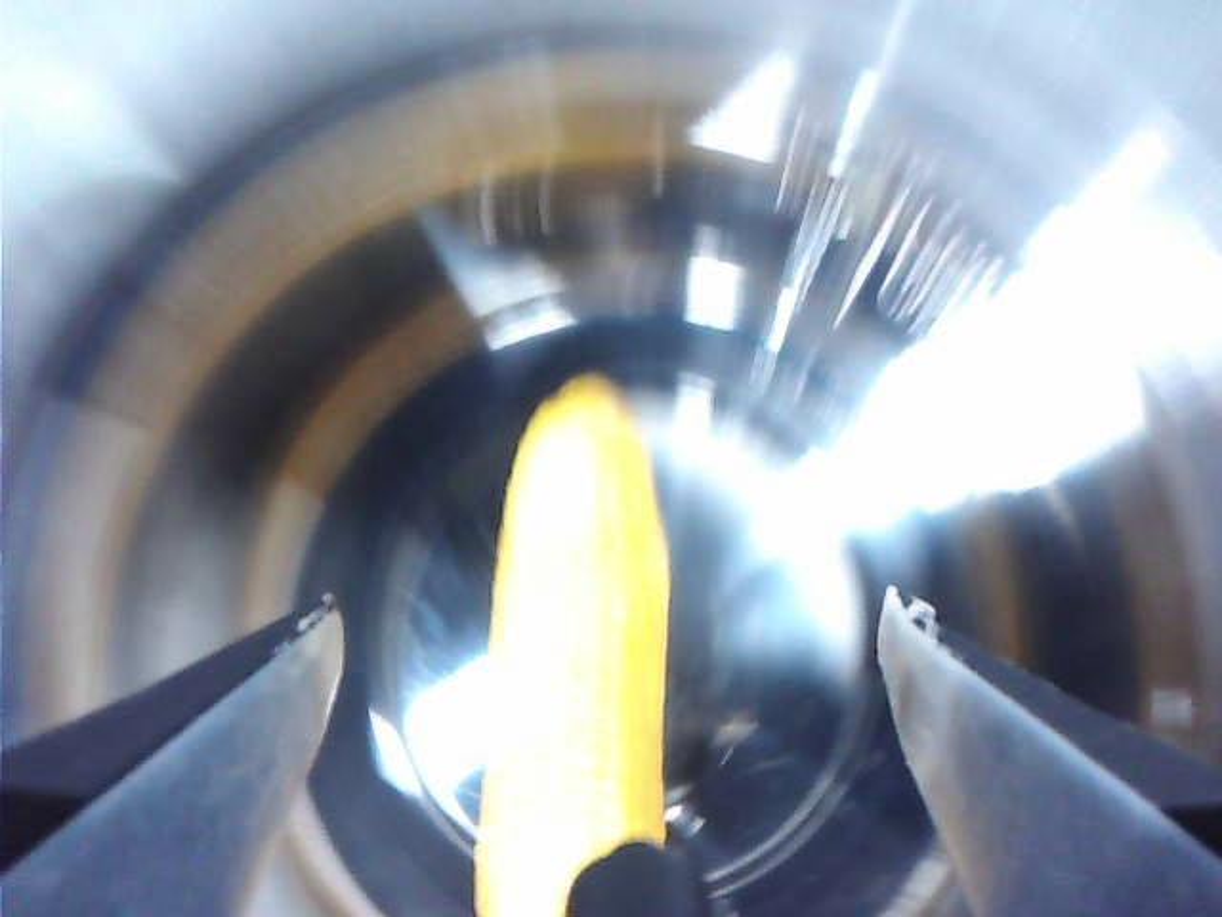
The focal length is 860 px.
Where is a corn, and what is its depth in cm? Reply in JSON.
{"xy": [583, 564], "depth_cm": 18.6}
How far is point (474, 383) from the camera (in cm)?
23.5
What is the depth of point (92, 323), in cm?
18.2
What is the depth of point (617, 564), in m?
0.188
